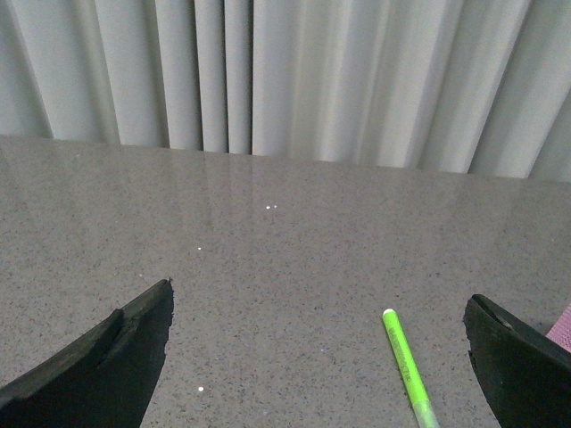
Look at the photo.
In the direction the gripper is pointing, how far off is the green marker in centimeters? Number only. 12.7
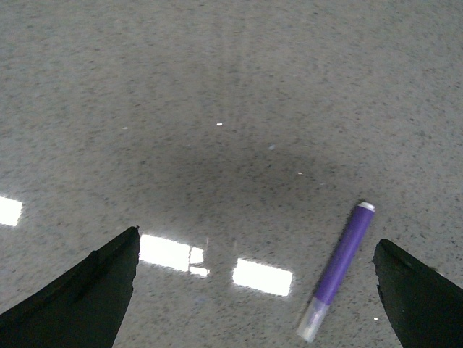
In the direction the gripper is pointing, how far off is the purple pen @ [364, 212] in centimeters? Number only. 13.4
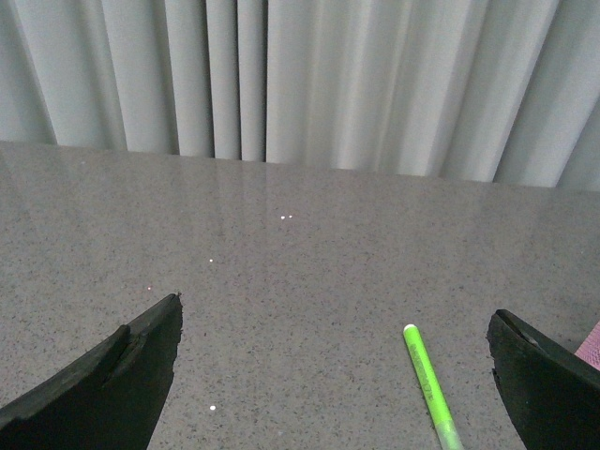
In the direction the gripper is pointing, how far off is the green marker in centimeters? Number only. 12.6
